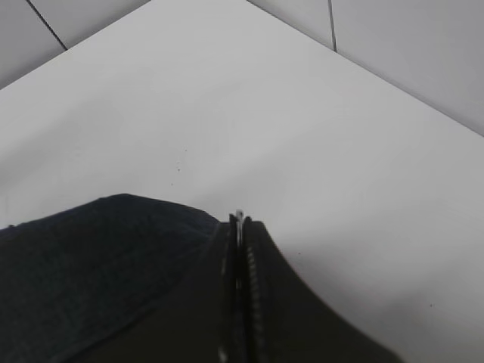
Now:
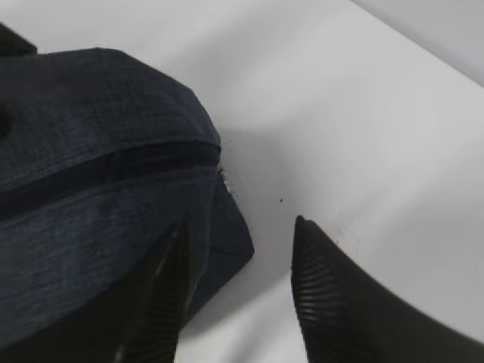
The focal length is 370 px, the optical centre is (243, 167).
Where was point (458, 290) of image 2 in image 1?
out of view
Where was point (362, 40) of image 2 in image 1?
[449, 152]
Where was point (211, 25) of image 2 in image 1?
[283, 132]
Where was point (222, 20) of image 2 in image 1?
[295, 128]
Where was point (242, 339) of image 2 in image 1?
out of view
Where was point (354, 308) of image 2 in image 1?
on the gripper
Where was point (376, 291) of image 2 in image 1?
on the gripper
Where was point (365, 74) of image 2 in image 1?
[456, 189]
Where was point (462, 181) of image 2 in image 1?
out of view
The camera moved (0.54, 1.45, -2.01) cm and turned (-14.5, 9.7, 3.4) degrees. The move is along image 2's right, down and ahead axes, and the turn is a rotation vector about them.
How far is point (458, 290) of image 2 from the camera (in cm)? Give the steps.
Same point in image 1: out of view, so can't triangulate
Depth: about 25.0 cm
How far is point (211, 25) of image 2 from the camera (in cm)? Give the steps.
Same point in image 1: (283, 132)
Lens distortion: small
With the camera's turn undone = (283, 132) rotated by (14.5, -9.7, -3.4) degrees = (215, 33)
Disparity in y = 33 - 25 = 8 px, too small to triangulate
Depth: about 39.1 cm
